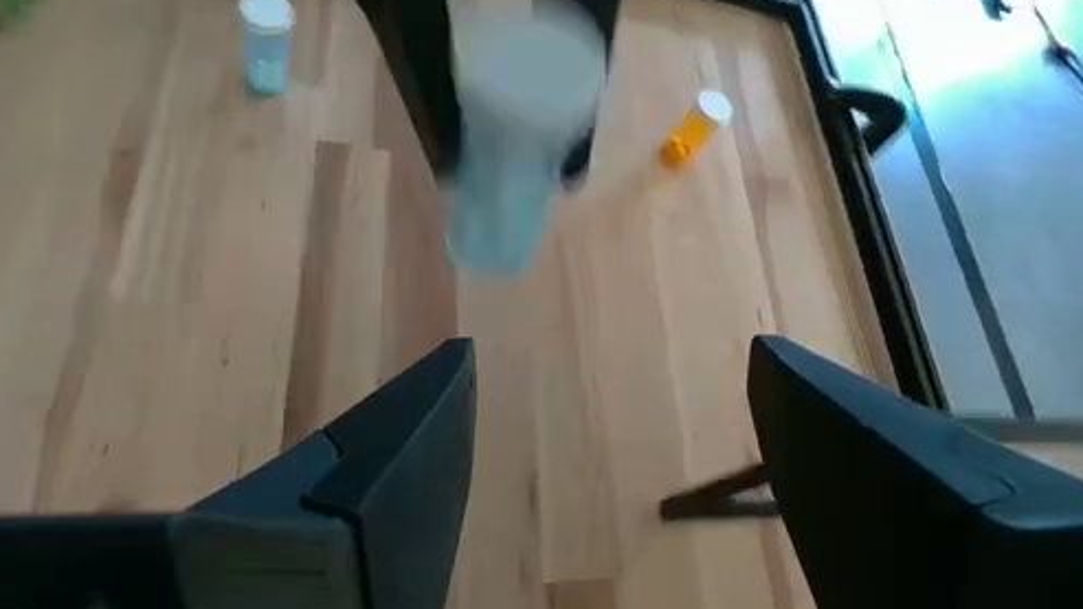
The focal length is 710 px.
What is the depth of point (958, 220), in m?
2.042
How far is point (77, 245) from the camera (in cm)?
35.1
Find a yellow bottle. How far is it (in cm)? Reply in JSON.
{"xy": [710, 113], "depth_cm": 48.1}
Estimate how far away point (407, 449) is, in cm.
6.9
